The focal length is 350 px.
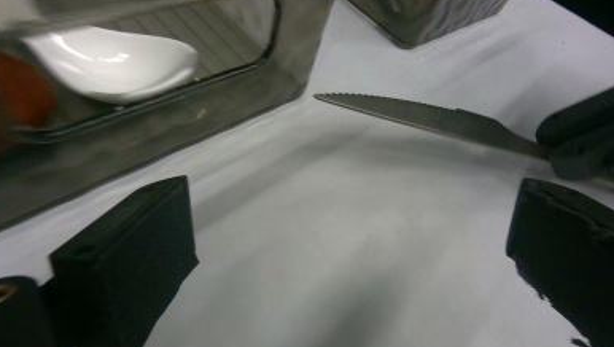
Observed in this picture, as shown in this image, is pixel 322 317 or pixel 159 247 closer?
pixel 159 247

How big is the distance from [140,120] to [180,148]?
0.03 m

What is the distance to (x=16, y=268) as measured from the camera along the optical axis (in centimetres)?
10.3

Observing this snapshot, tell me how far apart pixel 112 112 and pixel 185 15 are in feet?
0.36

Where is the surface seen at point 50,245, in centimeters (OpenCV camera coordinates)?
(-8.0, 2.3, 10.9)

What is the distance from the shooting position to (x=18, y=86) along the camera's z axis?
0.12m

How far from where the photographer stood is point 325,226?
0.14 metres

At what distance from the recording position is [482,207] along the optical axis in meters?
0.16

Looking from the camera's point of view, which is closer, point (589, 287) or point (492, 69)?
point (589, 287)

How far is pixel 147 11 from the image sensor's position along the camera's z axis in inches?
3.50

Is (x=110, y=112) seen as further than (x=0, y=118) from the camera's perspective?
Yes

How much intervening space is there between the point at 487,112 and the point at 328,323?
0.17 metres

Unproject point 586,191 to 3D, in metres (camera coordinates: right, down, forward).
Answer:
(0.155, 0.010, 0.185)

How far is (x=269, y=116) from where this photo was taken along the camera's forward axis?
6.40 inches

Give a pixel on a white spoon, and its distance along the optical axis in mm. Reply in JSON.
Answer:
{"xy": [112, 61], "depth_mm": 138}

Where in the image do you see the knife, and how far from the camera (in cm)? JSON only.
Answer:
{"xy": [427, 121], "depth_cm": 15.2}

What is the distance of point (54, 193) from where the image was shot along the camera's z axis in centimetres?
11.1

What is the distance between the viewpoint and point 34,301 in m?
0.05
